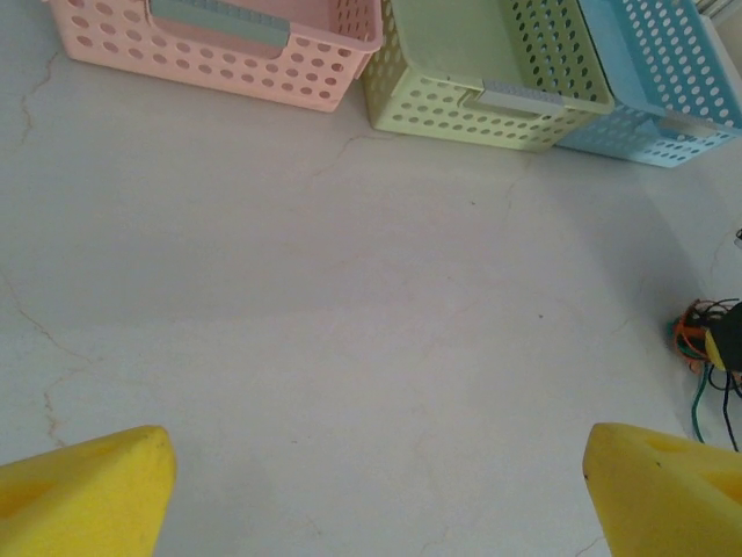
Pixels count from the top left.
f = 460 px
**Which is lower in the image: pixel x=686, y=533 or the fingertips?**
In the image, pixel x=686, y=533 appears lower than the fingertips.

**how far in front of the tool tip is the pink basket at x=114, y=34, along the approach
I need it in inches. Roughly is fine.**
10in in the pointing direction.

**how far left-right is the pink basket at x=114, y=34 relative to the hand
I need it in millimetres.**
It comes to 165mm to the left.

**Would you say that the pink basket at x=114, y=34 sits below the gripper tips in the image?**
No.

